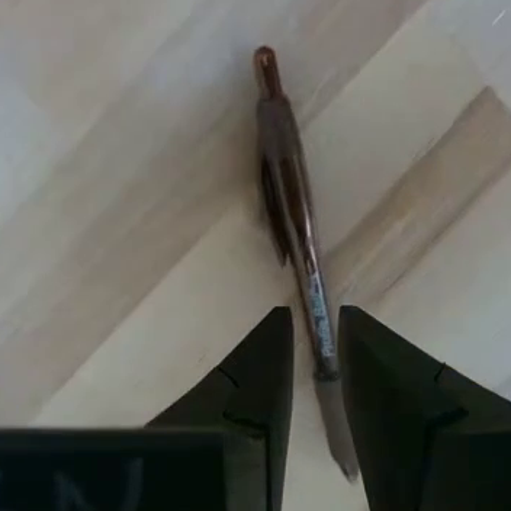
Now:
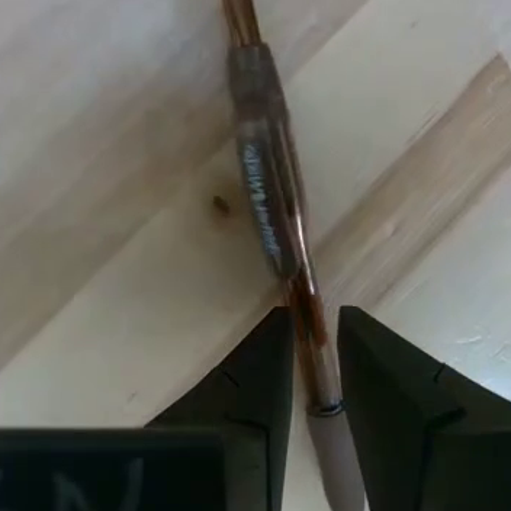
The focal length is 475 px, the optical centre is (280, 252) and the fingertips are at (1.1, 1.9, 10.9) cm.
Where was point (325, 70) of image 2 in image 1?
[344, 108]
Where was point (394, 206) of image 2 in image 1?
[404, 210]
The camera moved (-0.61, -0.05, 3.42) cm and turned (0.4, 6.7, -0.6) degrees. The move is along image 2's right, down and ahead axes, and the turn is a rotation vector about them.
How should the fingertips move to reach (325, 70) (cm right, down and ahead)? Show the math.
Same point in image 1: (344, 108)
Lens distortion: small
With the camera's turn undone = (344, 108) rotated by (-0.4, -6.7, 0.6) degrees = (289, 113)
Parallax in y = 113 - 70 = 43 px
Pixels from centre = 113 - 252 = -139 px
Depth = (focal length * move down - pixels from centre * move ahead) / parallax = (475 * (-0.05) - (-139) * 3.42) / 43 = (-23.75 - (-475.38)) / 43 = 451.63 / 43 = 10.5 cm
Right of the camera = (x - centre x) * depth / focal length = (325 - 280) * 10.5 / 475 = 1.0 cm
Down from the camera = (y - centre y) * depth / focal length = (70 - 252) * 10.5 / 475 = -4.0 cm
From the fingertips = (right, down, depth) - fingertips = (1.0, -4.0, 10.5) - (1.1, 1.9, 10.9) = (-0.1, -5.9, -0.4) cm
Would the fingertips close on that exact spot? no
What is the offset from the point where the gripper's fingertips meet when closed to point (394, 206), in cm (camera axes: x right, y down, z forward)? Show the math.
Same point in image 1: (404, 210)
Lens distortion: small
With the camera's turn undone = (404, 210) rotated by (-0.4, -6.7, 0.6) degrees = (347, 215)
Parallax in x = 347 - 394 = -47 px
Pixels from centre = 347 - 280 = 67 px
Depth = (focal length * move right - pixels from centre * move ahead) / parallax = (475 * (-0.61) - 67 * 3.42) / (-47) = (-289.75 - 229.14) / (-47) = -518.89 / (-47) = 11.0 cm
Right of the camera = (x - centre x) * depth / focal length = (394 - 280) * 11.0 / 475 = 2.6 cm
Down from the camera = (y - centre y) * depth / focal length = (206 - 252) * 11.0 / 475 = -1.1 cm
From the fingertips = (right, down, depth) - fingertips = (2.6, -1.1, 11.0) - (1.1, 1.9, 10.9) = (1.5, -3.0, 0.1) cm
Would the fingertips close on that exact spot? no
